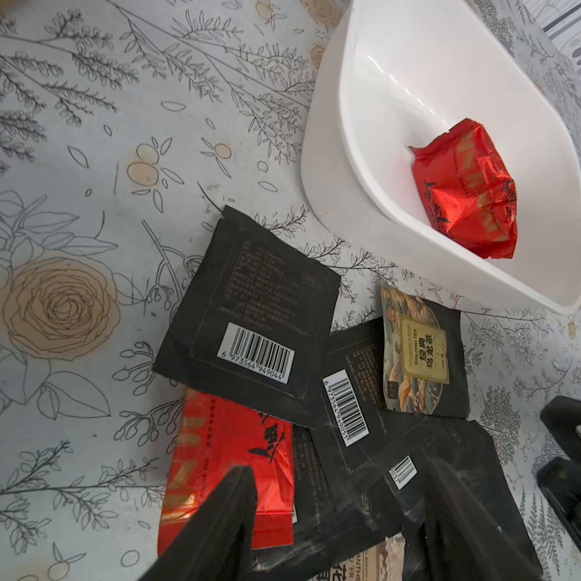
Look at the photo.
| the tea bags seen at 255,326 offset from gripper (L/R) | Left: 4 cm. |
